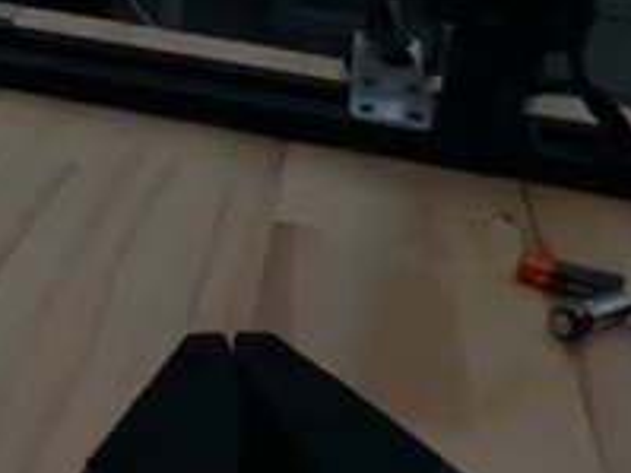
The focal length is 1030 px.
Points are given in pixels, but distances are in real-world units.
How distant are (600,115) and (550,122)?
1.27 inches

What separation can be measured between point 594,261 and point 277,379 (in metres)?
0.499

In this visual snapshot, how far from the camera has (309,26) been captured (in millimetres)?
2945

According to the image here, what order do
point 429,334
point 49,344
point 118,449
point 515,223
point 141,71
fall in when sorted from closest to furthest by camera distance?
point 118,449 < point 49,344 < point 429,334 < point 515,223 < point 141,71

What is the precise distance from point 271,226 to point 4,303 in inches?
6.16

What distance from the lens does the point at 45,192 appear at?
1.714ft

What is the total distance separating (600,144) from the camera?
2.219ft

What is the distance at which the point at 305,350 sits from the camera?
17.29 inches

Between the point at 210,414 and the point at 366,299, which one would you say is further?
the point at 366,299

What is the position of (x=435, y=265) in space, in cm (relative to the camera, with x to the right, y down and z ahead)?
(5.8, 1.4, 53.1)

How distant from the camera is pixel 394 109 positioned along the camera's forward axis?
661 mm

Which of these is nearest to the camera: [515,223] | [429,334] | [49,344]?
[49,344]

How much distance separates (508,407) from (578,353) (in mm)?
65

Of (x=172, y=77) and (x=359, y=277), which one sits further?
(x=172, y=77)

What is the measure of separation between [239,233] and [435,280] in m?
0.099

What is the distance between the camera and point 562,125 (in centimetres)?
69.6

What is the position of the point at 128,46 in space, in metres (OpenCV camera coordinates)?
(-0.131, -0.133, 0.704)

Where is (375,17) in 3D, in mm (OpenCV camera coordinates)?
(43, -165, 787)

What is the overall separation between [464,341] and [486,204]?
0.156m

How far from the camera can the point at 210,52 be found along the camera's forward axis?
762 mm

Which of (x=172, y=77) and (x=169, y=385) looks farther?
(x=172, y=77)

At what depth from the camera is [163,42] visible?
758 mm

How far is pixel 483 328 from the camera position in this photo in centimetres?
48.5
